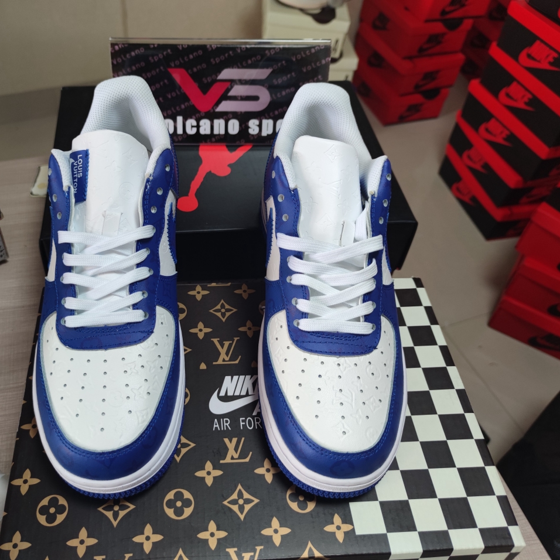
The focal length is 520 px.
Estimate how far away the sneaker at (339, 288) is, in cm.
37.9
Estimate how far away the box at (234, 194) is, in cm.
59.9
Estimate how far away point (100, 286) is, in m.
0.32
